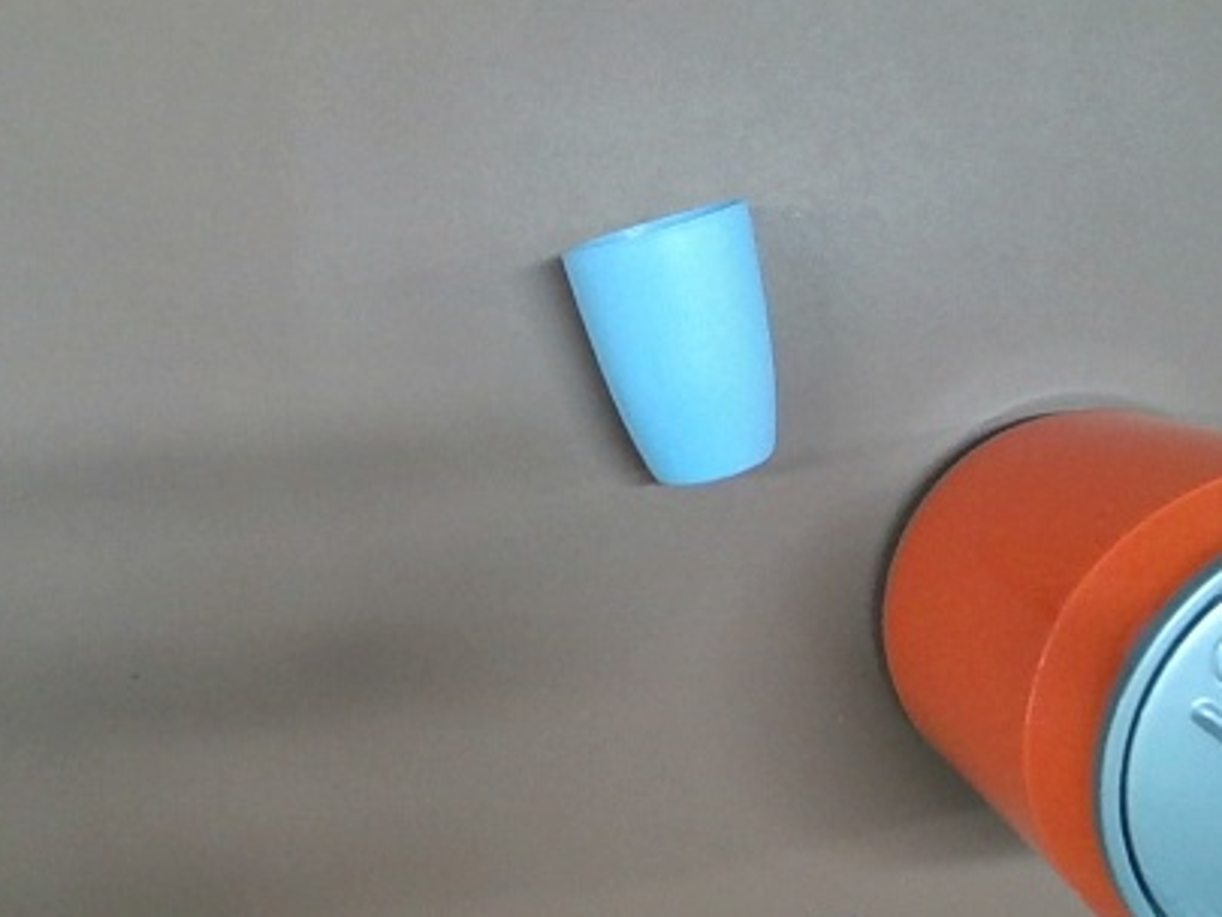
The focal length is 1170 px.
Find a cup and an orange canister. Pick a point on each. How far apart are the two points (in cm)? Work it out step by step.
Cup: pixel (668, 288), depth ≈ 45.8 cm
Orange canister: pixel (1205, 656), depth ≈ 34.2 cm
Difference across the image ≈ 19.6 cm
Depth difference = 45.8 - 34.2 = 11.6 cm
Straight-line distance = √(difference across the image² + depth difference²) = √(19.6² + 11.6²) = 22.8 cm
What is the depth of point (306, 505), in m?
0.540
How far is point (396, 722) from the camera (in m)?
0.559
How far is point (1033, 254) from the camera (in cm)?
51.8
